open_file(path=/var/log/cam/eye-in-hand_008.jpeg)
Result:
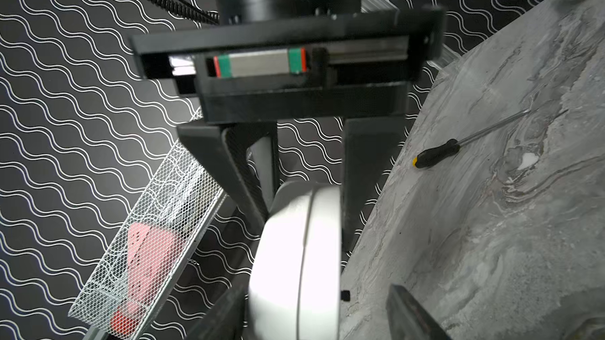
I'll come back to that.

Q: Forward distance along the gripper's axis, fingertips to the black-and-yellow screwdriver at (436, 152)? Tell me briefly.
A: 0.299 meters along the approach axis.
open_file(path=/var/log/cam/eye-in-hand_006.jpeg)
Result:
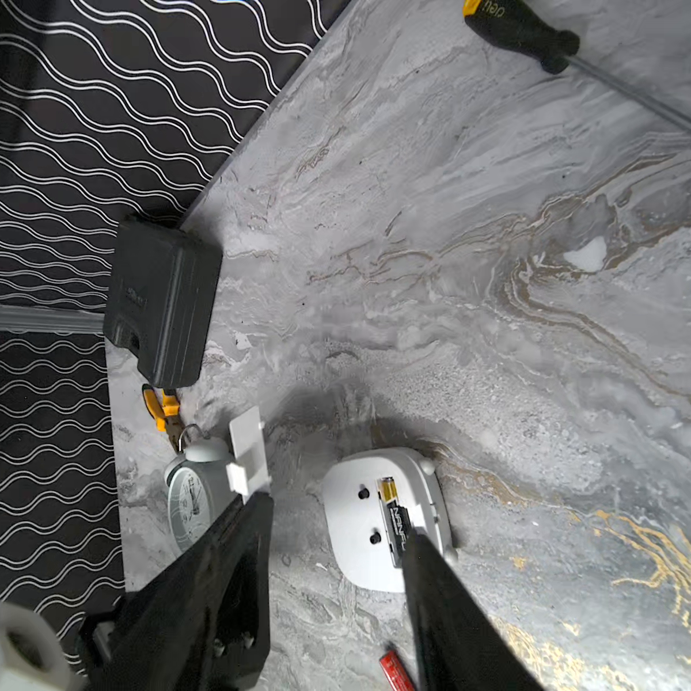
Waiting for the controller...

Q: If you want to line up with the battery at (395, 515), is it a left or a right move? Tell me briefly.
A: Right.
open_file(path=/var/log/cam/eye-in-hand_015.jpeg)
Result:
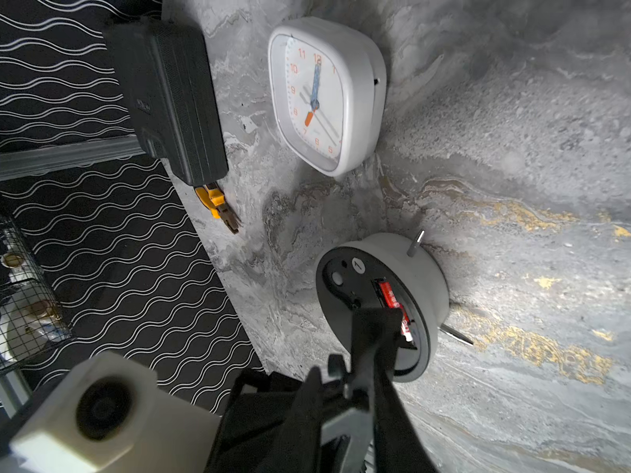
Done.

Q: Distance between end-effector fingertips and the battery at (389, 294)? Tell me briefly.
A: About 0.106 meters from the battery at (389, 294).
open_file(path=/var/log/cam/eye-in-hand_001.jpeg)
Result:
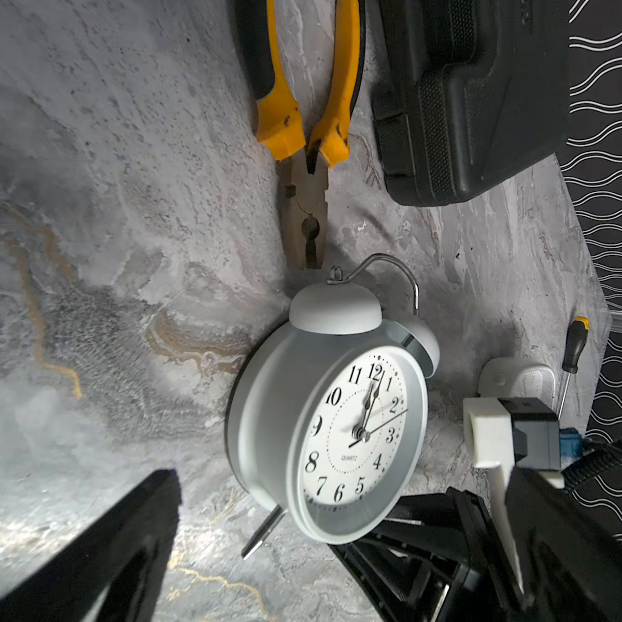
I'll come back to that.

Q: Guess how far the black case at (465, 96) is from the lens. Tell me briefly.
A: 0.192 meters or so.
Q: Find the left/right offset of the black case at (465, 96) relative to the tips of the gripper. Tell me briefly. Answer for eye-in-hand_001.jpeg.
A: 0.066 meters to the right.
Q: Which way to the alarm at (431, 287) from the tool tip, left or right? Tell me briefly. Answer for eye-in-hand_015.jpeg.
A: From what I can see, right.
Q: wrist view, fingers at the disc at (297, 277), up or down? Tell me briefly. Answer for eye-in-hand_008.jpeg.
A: Up in the wrist-cam view.
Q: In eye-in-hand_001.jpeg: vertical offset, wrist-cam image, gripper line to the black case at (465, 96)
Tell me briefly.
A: 0.093 meters up in the wrist view.
